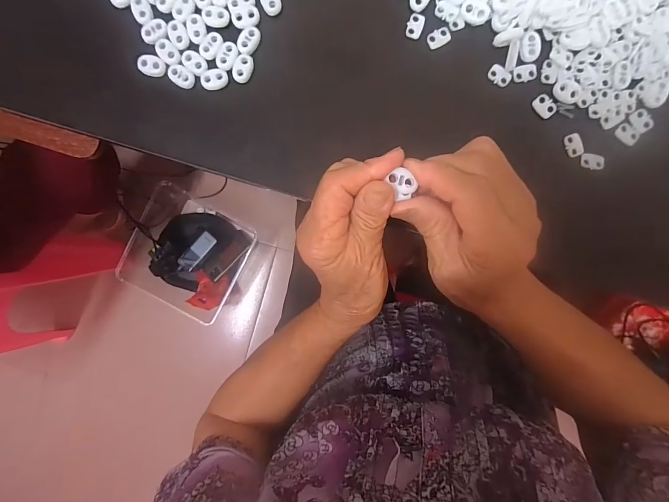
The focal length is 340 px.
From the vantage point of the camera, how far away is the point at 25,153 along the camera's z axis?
66.2 cm

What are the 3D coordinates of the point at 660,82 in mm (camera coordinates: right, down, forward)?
(264, -135, 291)

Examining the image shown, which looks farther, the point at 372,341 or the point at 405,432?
the point at 372,341

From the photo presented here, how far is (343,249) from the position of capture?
0.210 meters

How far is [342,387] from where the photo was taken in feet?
1.098

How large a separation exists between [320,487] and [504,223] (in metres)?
0.208

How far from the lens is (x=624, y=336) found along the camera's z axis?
61.4 centimetres

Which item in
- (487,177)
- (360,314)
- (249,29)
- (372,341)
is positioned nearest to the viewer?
(487,177)

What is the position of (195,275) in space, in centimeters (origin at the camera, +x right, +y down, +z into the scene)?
(-43.2, 8.0, 103.0)

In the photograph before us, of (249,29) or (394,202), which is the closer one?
(394,202)

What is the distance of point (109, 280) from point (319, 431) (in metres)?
1.101

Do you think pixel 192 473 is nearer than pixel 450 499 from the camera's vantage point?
No

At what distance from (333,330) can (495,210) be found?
0.454ft

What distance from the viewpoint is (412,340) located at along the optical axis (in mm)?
362

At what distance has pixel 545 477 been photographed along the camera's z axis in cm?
21.7

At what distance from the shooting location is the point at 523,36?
287 mm

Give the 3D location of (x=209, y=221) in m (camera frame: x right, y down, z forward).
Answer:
(-0.386, -0.086, 1.035)

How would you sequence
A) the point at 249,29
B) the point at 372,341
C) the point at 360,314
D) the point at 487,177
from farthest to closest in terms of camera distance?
the point at 372,341 > the point at 249,29 > the point at 360,314 > the point at 487,177

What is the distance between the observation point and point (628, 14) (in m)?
0.283

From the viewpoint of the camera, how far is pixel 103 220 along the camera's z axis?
964 mm

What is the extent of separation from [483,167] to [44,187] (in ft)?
2.881

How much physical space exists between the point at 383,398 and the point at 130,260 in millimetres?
924

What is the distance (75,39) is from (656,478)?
2.344 feet
